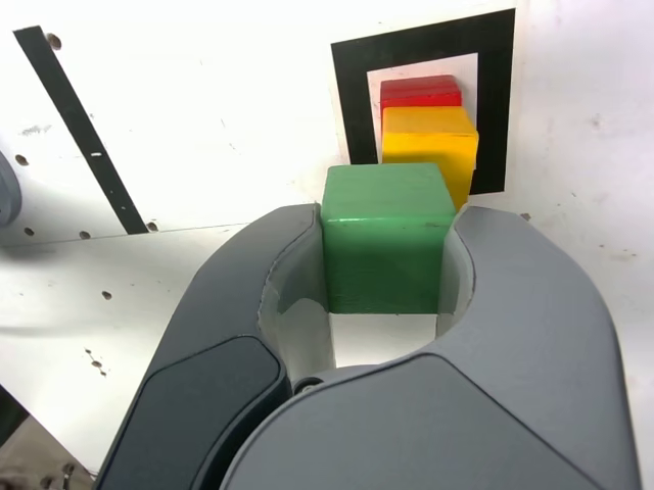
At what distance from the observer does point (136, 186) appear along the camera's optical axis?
294 mm

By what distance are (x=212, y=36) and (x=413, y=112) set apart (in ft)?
0.420

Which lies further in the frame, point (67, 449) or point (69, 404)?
point (67, 449)

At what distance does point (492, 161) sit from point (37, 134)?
311 mm

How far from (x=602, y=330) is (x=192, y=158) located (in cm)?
26.2

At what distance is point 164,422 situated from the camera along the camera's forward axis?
6.3 cm

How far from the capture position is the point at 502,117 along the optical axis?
0.771ft

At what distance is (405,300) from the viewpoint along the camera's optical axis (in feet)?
0.397

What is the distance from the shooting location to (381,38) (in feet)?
0.719

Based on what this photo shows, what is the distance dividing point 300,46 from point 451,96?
92mm

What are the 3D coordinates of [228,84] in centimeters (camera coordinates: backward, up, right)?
(-24.3, 9.9, -5.9)

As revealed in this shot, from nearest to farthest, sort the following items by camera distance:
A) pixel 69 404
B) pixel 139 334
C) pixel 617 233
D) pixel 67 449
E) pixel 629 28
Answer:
pixel 629 28 → pixel 617 233 → pixel 139 334 → pixel 69 404 → pixel 67 449

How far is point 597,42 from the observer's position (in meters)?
0.208

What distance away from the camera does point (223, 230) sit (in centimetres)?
30.8

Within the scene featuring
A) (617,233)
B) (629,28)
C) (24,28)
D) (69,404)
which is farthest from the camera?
(69,404)

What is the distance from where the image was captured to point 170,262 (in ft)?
1.097

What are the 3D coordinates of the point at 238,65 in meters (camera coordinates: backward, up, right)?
(-0.236, 0.107, -0.051)

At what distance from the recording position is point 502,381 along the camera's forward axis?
5.8 cm

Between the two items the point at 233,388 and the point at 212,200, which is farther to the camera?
the point at 212,200

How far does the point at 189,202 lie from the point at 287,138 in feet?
0.306

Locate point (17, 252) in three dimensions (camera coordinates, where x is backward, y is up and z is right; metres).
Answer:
(-0.350, -0.006, -0.271)

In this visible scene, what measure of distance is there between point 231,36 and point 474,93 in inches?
5.67
